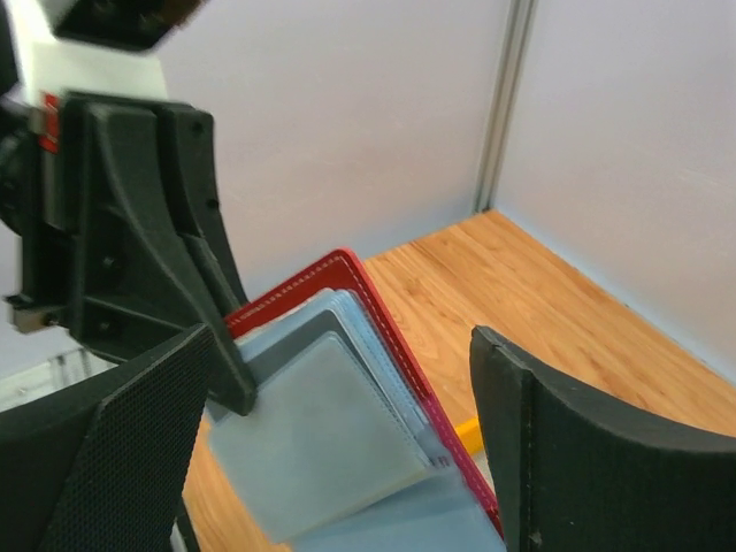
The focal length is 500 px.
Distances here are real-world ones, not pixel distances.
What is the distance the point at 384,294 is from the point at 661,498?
75.6 cm

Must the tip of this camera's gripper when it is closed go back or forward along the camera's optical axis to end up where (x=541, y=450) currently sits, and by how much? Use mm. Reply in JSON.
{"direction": "back", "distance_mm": 58}

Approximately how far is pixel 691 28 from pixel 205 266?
0.684m

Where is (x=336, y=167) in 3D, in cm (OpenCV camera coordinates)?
(-4.9, -17.0, 77.3)

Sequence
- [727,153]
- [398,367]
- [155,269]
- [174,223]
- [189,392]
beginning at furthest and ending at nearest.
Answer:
[727,153]
[174,223]
[155,269]
[398,367]
[189,392]

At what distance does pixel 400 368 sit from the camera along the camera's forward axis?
15.7 centimetres

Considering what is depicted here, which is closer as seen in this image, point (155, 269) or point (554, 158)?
point (155, 269)

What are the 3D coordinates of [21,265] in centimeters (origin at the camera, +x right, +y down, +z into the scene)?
(-13.5, -0.4, 18.9)

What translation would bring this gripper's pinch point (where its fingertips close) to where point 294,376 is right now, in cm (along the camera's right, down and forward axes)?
(-1.7, 1.6, 2.0)

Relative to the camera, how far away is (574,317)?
0.782 m

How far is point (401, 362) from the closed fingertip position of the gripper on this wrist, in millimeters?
22

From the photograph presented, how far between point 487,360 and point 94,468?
9.1 cm

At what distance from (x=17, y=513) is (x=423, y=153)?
84.3 centimetres

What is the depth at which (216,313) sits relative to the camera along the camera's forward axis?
179 millimetres

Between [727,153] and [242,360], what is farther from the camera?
[727,153]

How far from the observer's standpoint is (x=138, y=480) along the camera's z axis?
99 mm

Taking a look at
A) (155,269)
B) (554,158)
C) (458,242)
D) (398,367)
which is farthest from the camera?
(458,242)

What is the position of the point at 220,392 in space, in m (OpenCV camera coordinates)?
(-0.053, 0.042, 0.176)

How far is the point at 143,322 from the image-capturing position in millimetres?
183

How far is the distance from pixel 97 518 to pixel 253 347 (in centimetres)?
9.2

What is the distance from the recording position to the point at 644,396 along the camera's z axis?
67.9cm

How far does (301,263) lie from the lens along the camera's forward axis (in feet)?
2.782

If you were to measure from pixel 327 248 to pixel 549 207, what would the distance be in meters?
0.403

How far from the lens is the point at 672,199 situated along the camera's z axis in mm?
697

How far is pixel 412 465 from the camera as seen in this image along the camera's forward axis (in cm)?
16.2

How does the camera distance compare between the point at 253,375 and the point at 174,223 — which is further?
the point at 174,223

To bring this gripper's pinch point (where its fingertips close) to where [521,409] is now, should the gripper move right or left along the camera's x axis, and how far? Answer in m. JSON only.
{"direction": "right", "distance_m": 0.040}
